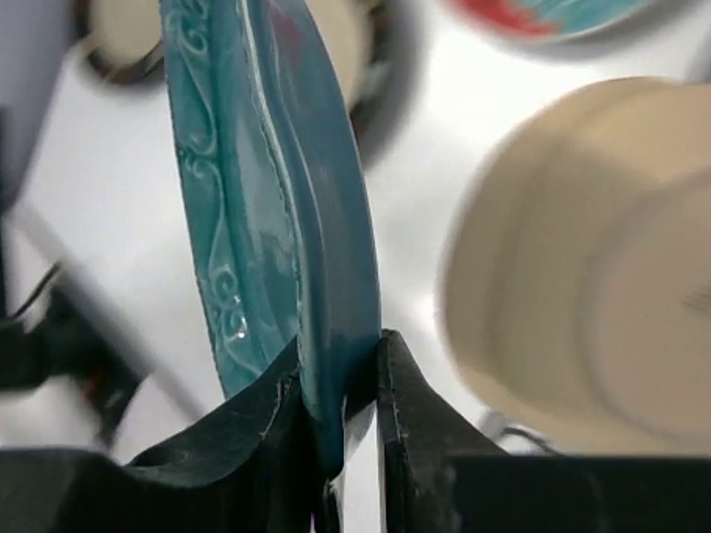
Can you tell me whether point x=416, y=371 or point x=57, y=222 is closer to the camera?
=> point x=416, y=371
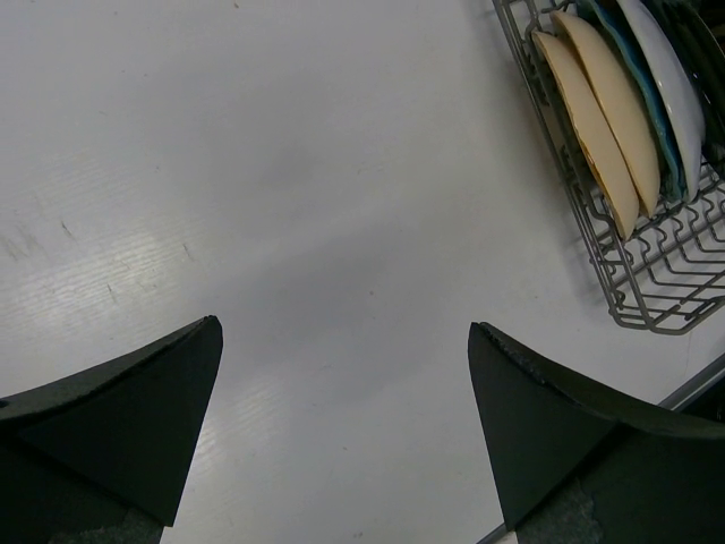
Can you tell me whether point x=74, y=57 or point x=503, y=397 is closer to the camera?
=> point x=503, y=397
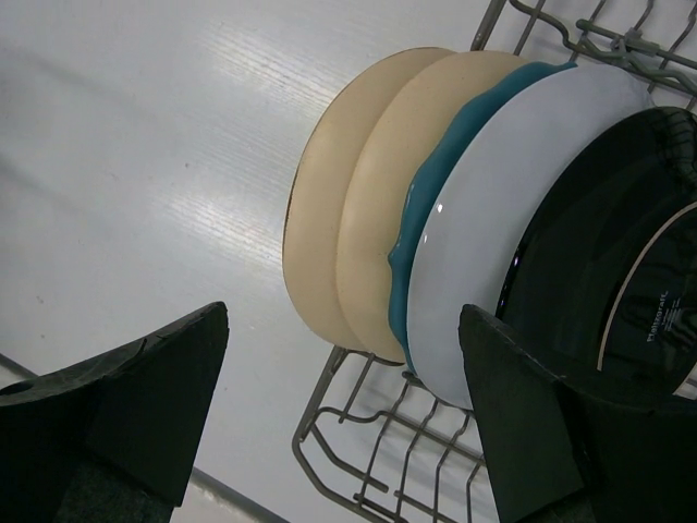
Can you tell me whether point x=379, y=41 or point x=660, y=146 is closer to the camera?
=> point x=660, y=146
